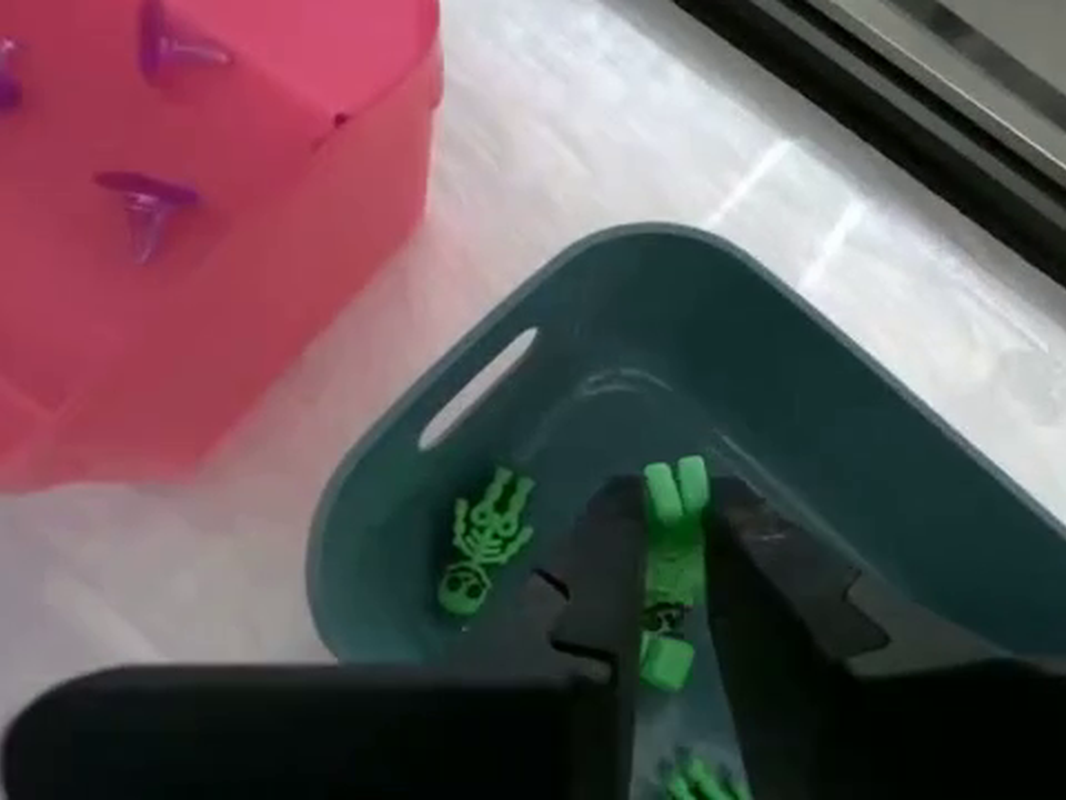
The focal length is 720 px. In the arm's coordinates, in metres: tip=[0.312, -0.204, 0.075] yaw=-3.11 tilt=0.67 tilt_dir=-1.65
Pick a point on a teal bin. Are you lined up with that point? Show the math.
Teal bin: at (913, 481)
Going straight down, the gripper lands at: (688, 517)
Error right in the picture ~ 0.055 m
Error up in the picture ~ 0.013 m
Picture right, in the arm's axes = (cos(yaw), sin(yaw)) = (cos(-3.11), sin(-3.11)) = (-1.000, -0.032)
Picture up, in the arm's axes = (-sin(yaw), cos(yaw)) = (0.032, -1.000)
Move = error right * picture right + error up * picture up = 0.055 * (-1.000, -0.032) + 0.013 * (0.032, -1.000) = (-0.055, -0.015) m
Goal = tip + move = (0.312, -0.204) + (-0.055, -0.015) = (0.257, -0.219) m
Length of the move = sqrt((-0.055)**2 + (-0.015)**2) = 0.057 m
Lined up (within 0.02 m)? 0.057 >= 0.02, so no
